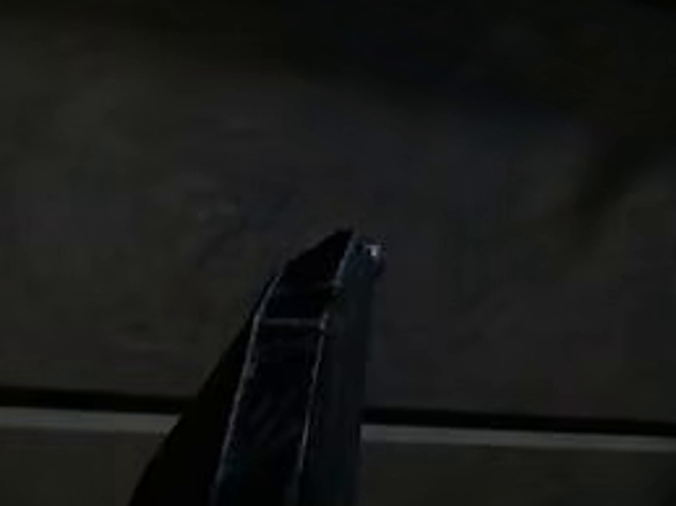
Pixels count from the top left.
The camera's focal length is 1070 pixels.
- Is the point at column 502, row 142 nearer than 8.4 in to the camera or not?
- no
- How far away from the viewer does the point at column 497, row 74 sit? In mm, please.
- It's roughly 265 mm from the lens.
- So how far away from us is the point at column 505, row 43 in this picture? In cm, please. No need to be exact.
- The point at column 505, row 43 sits about 26 cm away.
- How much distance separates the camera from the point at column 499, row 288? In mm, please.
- Estimated at 332 mm.
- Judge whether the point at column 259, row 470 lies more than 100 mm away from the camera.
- no
